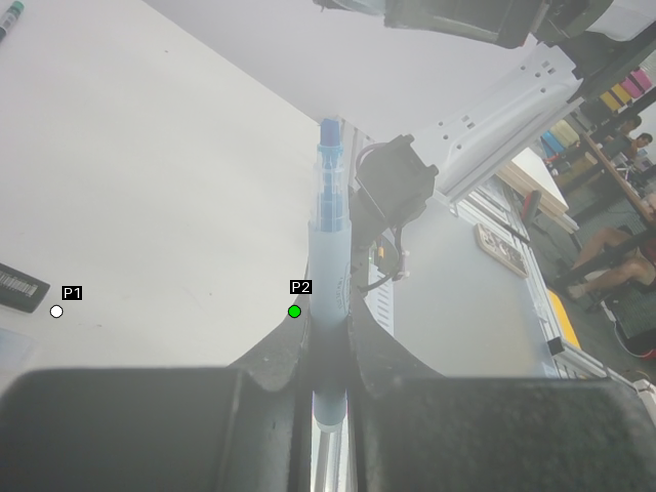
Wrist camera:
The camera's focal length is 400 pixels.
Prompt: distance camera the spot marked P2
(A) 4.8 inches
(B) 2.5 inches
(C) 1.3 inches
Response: A

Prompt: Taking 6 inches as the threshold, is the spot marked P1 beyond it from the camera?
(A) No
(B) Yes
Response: B

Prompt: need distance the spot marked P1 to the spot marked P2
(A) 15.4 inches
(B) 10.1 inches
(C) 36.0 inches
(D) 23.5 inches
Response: B

